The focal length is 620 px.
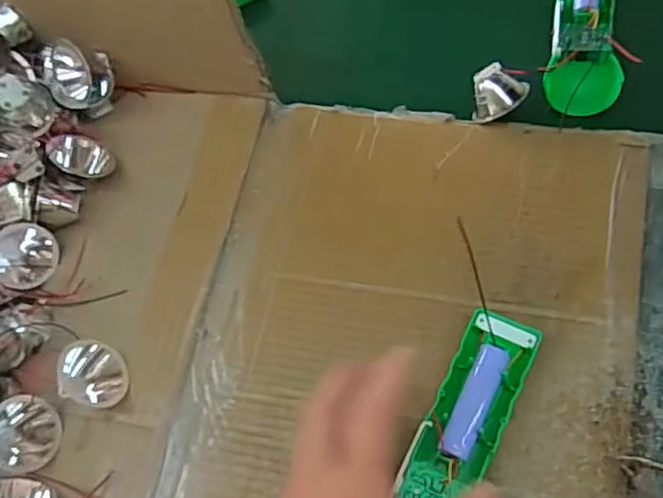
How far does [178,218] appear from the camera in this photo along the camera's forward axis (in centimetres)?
44.3

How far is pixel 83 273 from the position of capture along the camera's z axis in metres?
0.434

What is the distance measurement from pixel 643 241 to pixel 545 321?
79 mm

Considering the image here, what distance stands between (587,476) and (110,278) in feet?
1.063

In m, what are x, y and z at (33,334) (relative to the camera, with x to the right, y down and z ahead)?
(-0.191, 0.057, 0.418)

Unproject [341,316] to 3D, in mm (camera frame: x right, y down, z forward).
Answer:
(7, 44, 394)

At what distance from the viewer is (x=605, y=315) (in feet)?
1.164

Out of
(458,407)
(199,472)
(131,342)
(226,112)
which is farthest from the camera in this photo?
(226,112)

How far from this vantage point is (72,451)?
0.380m

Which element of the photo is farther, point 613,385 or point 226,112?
point 226,112

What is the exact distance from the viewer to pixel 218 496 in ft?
1.190

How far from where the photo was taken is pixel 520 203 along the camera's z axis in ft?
1.293

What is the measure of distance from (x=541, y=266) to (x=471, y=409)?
0.106 meters

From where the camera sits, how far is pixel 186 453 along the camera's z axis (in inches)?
14.57

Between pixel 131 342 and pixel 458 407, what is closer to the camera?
pixel 458 407

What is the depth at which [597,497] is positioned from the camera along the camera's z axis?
0.316m

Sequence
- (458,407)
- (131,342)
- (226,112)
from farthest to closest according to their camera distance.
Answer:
(226,112) > (131,342) > (458,407)

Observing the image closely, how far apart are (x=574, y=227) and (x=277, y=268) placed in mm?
192

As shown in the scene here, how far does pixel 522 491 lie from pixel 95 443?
0.832ft

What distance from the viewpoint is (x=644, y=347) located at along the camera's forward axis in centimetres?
34.5

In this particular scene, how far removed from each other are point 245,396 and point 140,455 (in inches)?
2.73

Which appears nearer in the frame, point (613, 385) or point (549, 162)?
point (613, 385)

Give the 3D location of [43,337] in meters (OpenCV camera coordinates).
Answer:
(-0.186, 0.059, 0.421)
